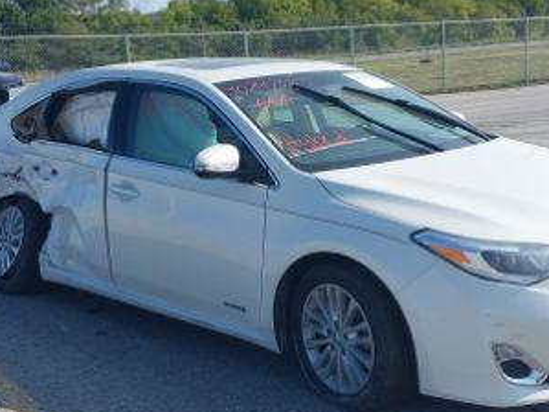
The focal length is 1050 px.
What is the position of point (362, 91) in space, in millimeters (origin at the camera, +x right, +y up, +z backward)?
(519, 675, -6283)

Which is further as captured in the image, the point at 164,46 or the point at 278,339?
the point at 164,46

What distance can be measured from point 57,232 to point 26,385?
4.62 ft

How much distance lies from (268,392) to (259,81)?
1769 millimetres

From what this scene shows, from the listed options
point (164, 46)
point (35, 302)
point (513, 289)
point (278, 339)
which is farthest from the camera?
point (164, 46)

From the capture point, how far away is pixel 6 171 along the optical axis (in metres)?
6.96

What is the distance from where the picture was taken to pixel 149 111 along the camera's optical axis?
609cm

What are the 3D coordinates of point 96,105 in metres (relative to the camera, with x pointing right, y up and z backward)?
(-1.09, 0.61, -6.47)

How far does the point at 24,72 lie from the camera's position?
23.9 meters

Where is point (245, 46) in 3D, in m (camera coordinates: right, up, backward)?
(-0.69, 3.72, -25.01)

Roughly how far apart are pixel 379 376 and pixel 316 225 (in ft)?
2.48

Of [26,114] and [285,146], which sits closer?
[285,146]

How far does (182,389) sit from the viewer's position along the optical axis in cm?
528

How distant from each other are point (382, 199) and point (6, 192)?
10.2 ft

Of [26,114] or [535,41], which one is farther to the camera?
[535,41]

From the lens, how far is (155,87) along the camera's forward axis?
6100 millimetres

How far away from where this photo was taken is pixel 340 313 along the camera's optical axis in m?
4.88

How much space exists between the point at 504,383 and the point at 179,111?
2449 millimetres

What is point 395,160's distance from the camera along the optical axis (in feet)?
17.9

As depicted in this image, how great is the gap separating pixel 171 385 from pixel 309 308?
2.87 ft

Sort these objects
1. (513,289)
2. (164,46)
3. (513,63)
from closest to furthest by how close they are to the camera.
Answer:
(513,289) → (164,46) → (513,63)

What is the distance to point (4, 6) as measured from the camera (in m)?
56.9

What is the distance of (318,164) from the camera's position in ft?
17.4
